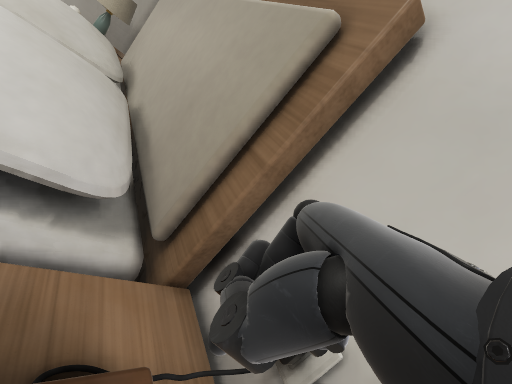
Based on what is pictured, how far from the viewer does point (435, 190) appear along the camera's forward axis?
289 mm

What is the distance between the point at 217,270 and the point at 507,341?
1.501ft

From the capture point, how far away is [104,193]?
411 millimetres

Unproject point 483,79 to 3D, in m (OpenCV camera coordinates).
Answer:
(0.260, -0.129, 0.299)

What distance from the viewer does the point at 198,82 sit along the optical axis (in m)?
0.597

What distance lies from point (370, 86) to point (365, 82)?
0.033m

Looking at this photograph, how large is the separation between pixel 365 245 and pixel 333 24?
402 millimetres

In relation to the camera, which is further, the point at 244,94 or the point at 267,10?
the point at 267,10

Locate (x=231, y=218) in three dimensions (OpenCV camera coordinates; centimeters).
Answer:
(-4.0, 4.3, 42.2)

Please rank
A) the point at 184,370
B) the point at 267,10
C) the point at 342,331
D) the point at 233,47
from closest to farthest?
the point at 342,331 → the point at 184,370 → the point at 267,10 → the point at 233,47

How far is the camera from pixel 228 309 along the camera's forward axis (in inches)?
4.25

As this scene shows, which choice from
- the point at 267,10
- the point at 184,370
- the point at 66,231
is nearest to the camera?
the point at 184,370

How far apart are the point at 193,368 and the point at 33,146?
37.3 cm

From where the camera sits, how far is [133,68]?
116.1 cm

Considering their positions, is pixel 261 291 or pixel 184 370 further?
pixel 184 370

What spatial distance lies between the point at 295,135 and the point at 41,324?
0.379m

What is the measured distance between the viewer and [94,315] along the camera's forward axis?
0.326m

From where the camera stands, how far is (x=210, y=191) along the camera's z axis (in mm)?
464

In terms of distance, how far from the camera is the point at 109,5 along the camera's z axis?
1.516 metres

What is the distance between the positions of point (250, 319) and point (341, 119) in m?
0.383

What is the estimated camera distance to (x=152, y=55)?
3.308 ft

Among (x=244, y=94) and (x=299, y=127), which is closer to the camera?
(x=299, y=127)

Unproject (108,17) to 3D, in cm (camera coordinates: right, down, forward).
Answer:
(-91.4, -108.1, 161.6)
